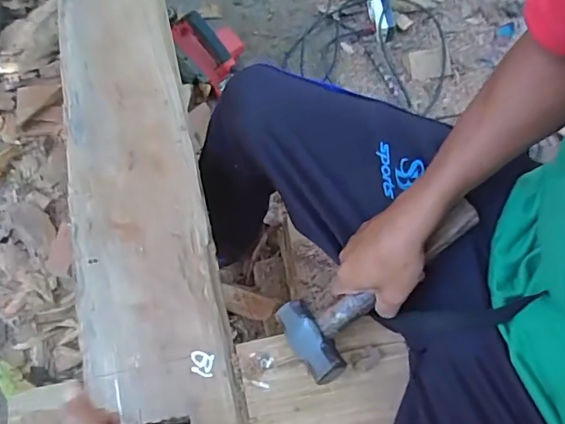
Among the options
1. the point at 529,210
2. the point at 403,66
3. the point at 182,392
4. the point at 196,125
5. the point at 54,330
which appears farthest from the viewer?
the point at 403,66

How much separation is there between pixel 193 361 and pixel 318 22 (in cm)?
91.5

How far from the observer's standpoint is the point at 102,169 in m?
0.623

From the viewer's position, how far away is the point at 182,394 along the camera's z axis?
0.532 meters

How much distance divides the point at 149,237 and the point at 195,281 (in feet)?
0.257

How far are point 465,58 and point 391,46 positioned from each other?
167mm

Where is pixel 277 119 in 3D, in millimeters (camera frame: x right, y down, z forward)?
(-6, -103, 560)

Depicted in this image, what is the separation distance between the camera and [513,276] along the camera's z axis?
18.64 inches

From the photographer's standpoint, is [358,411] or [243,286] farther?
[243,286]

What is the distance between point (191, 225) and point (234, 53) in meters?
0.567

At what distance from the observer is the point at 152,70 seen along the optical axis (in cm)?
67.6

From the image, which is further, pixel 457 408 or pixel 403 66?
pixel 403 66

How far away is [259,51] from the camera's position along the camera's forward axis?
3.777 ft

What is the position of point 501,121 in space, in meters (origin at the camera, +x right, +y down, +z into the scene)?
(0.182, -0.076, 0.432)

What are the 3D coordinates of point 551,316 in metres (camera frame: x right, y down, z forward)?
(0.224, 0.088, 0.439)

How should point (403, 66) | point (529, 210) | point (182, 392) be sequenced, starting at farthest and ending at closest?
point (403, 66) > point (182, 392) > point (529, 210)

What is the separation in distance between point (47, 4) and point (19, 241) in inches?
23.65

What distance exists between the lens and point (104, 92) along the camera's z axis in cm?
66.2

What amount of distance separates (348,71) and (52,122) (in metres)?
0.670

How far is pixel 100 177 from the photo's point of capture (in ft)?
2.034

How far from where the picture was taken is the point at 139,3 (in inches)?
28.47

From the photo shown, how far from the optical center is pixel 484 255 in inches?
19.38

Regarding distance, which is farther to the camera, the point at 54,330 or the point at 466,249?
the point at 54,330
